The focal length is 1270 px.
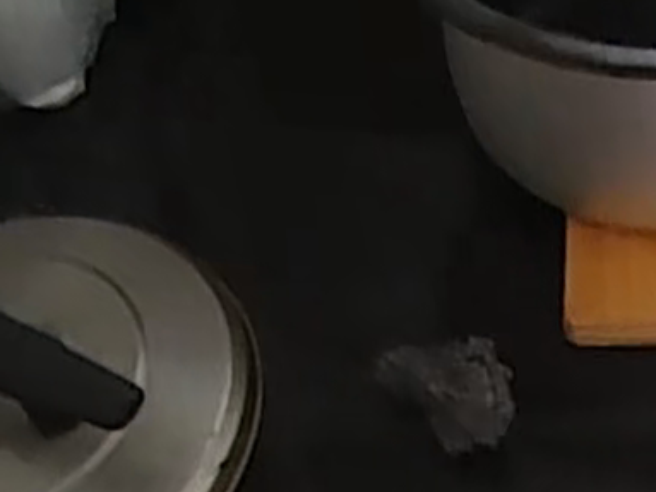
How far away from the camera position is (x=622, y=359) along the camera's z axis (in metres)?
0.694

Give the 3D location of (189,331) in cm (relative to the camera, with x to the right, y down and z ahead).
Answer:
(-7.5, 4.7, 71.7)

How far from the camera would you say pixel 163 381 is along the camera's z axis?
0.702 meters

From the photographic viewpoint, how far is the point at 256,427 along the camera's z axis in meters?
0.680

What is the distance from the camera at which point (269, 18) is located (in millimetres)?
1023

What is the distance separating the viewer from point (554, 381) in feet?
2.256

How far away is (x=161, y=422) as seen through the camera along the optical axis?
0.691m

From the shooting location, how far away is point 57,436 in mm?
658

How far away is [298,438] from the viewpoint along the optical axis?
2.313ft

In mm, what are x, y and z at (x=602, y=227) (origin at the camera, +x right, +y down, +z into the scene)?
(159, -11, 727)

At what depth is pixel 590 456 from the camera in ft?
2.179

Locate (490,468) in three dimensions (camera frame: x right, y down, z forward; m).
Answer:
(0.086, 0.117, 0.668)

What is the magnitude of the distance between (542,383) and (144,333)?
0.720ft
